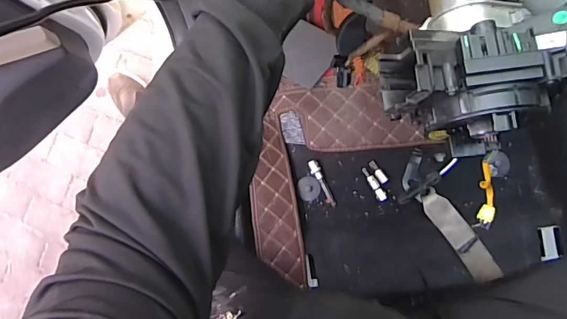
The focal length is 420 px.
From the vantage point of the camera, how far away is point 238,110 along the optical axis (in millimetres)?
326

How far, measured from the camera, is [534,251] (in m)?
0.730

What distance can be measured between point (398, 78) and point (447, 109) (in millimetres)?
57

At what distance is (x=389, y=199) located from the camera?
789 millimetres

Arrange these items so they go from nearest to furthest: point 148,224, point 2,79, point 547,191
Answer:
point 148,224 → point 2,79 → point 547,191

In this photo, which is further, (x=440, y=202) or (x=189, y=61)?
(x=440, y=202)

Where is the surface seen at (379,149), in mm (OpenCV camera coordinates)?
(185, -19, 801)

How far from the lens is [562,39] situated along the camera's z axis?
0.293 meters

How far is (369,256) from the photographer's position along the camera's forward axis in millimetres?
759

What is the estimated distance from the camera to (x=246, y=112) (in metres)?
0.337

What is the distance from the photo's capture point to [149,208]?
297mm

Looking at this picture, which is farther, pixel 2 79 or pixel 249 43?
pixel 2 79

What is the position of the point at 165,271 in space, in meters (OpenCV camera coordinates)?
(-0.083, 0.079, 0.293)

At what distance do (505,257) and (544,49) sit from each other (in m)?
0.535

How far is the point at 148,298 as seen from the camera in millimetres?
270

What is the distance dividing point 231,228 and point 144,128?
10.3cm

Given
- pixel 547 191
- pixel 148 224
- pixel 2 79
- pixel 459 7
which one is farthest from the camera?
pixel 547 191

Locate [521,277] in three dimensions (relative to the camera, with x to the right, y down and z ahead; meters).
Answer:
(0.260, 0.129, 0.454)

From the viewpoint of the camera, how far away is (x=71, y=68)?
2.133ft

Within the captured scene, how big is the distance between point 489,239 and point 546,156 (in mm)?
178

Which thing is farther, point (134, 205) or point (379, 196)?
point (379, 196)

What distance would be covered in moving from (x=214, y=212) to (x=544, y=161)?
26.00 inches

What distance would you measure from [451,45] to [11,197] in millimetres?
1340
